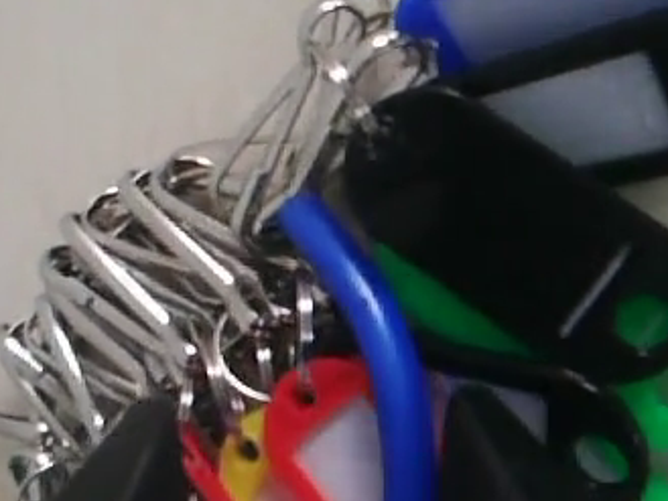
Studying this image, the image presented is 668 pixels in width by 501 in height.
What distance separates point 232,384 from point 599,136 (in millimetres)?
61

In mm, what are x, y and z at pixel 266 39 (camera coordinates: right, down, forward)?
(-11, -33, 155)

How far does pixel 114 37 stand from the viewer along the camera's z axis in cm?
17.2

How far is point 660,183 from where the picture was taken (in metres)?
0.128

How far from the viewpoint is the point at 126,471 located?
0.312 ft

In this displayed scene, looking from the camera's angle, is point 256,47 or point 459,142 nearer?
point 459,142

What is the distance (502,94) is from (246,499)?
6.6cm

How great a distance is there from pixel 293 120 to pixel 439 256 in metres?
0.030

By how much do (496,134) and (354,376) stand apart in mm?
37

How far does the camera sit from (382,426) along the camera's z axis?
127 millimetres

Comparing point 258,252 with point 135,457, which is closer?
point 135,457

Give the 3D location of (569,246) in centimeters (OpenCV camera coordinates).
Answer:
(2.9, -0.1, 12.3)

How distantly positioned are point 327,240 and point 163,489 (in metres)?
0.043

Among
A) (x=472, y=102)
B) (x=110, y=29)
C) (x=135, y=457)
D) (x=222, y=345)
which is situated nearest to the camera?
(x=135, y=457)

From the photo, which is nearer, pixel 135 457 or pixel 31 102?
pixel 135 457

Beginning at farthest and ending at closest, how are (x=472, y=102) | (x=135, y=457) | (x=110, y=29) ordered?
(x=110, y=29) > (x=472, y=102) > (x=135, y=457)

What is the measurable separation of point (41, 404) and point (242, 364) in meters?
0.051

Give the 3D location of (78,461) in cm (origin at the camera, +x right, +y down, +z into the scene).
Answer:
(-4.3, 3.5, 17.0)

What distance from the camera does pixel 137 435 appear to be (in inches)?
4.02

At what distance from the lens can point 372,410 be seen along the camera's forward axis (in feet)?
0.433

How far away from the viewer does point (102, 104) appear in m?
0.175

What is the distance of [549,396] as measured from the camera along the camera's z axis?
12.5 centimetres

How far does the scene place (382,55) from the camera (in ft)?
0.425
